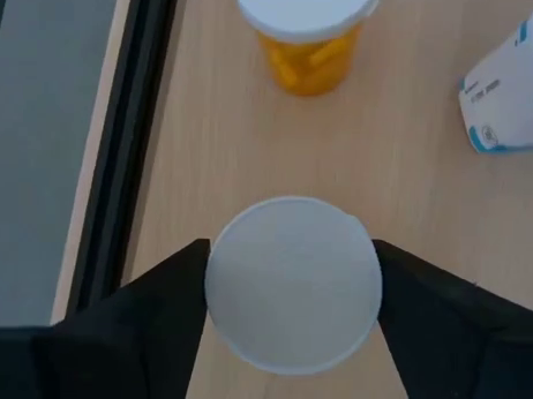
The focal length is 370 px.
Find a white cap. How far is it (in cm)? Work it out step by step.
Pixel: (293, 285)
Endpoints: (293, 196), (293, 374)
Apparent span = 374 − 196 = 178 px
Actual span ≈ 4.1 cm
Depth = focal length × actual span ÷ apparent span = 370 × 4.1 ÷ 178 = 8.5 cm
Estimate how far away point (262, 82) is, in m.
0.172
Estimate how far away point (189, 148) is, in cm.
17.5
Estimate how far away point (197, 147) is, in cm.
17.4
